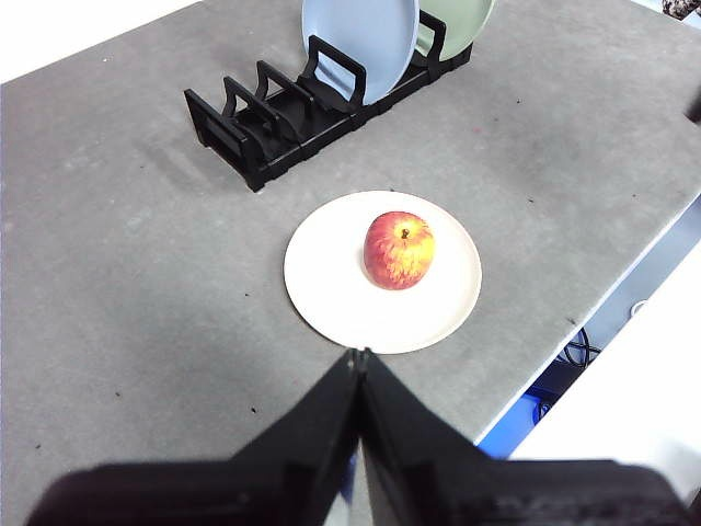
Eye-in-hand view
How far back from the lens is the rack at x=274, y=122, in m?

0.566 metres

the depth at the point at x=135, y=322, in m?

0.492 metres

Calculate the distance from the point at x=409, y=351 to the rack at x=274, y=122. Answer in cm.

30.0 centimetres

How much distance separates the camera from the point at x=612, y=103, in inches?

27.1 inches

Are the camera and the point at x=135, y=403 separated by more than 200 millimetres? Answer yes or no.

Yes

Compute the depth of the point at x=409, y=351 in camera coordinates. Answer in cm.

46.2 centimetres

